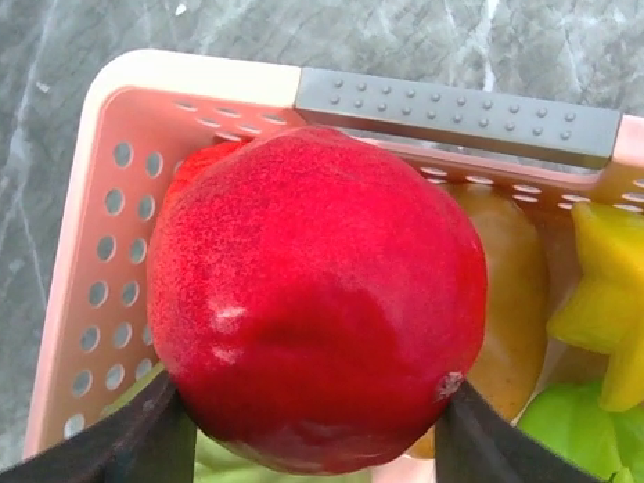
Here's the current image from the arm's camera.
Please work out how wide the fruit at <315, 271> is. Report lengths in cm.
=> 6.3 centimeters
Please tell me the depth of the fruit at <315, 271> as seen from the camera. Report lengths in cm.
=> 10.0 centimeters
